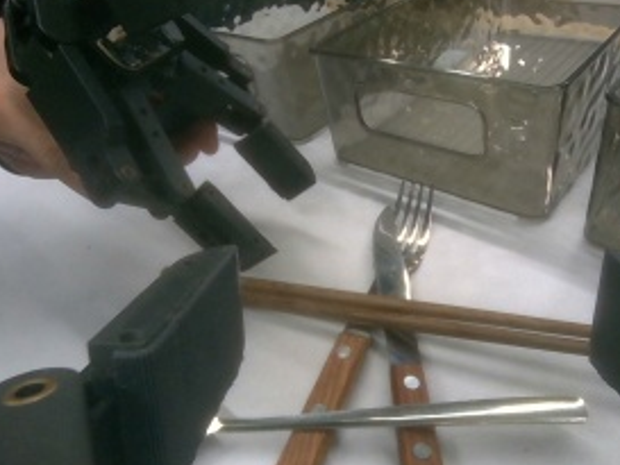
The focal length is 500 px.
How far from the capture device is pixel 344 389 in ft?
0.616

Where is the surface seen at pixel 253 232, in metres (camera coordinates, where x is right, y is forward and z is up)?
(-0.023, 0.216, 0.000)

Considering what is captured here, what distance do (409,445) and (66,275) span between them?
227 mm

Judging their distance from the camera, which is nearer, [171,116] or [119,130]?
[119,130]

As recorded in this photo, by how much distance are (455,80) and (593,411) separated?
157mm

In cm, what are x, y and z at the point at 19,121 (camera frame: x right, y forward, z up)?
(-11.6, 21.5, 4.5)

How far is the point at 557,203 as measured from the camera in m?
0.254

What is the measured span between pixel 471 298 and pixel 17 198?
0.337 m

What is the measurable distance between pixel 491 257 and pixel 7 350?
247 millimetres

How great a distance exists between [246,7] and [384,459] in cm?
42.5

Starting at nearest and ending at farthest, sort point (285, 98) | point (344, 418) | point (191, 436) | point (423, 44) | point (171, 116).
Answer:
point (191, 436) < point (344, 418) < point (171, 116) < point (285, 98) < point (423, 44)

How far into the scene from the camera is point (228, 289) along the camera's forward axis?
8.9 centimetres

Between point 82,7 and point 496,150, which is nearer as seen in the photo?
point 82,7

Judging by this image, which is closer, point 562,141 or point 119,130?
point 119,130

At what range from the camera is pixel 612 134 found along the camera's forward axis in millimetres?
190

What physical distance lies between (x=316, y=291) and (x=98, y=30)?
134mm

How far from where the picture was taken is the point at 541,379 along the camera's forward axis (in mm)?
183

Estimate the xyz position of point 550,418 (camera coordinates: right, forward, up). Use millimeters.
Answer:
(80, 155, -62)

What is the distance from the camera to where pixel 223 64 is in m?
0.250

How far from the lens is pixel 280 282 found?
0.790 ft

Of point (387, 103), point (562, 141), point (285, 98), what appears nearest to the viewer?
point (562, 141)

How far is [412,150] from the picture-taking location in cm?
28.1

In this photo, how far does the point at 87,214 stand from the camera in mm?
353
